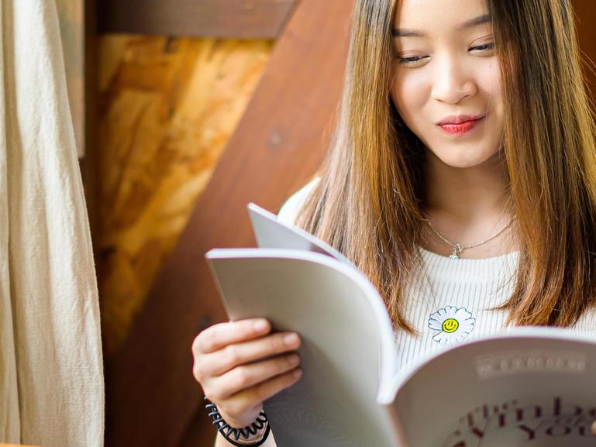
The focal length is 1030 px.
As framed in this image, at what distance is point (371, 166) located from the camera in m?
1.45

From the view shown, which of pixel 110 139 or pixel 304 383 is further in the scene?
pixel 110 139

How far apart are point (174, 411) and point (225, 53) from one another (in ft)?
2.58

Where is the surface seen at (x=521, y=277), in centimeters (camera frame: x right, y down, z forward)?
(29, 7, 134)

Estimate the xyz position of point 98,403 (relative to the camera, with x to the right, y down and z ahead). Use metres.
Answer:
(-0.35, 0.31, 1.77)

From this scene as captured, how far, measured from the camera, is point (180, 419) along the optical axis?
2231 millimetres

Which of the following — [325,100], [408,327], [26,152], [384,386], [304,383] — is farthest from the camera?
[325,100]

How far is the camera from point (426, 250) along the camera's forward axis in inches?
56.6

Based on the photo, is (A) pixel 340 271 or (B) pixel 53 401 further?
(B) pixel 53 401

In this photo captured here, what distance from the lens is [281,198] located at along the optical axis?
84.7 inches

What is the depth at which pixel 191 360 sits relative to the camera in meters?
2.22

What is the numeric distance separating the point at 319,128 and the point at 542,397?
1292 mm

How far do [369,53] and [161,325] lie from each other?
104 centimetres

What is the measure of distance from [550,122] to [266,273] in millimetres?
566

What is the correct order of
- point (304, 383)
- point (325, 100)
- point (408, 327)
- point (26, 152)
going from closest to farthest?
point (304, 383) < point (408, 327) < point (26, 152) < point (325, 100)

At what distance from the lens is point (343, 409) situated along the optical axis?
3.43 feet

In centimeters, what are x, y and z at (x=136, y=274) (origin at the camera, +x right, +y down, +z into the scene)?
(-36, 11, 226)

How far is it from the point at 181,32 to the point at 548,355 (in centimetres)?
151

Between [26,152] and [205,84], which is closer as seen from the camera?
[26,152]

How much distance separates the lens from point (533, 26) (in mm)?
1311

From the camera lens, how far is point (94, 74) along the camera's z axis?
221 cm

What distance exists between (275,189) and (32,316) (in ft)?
2.15

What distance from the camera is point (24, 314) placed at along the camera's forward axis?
167 cm
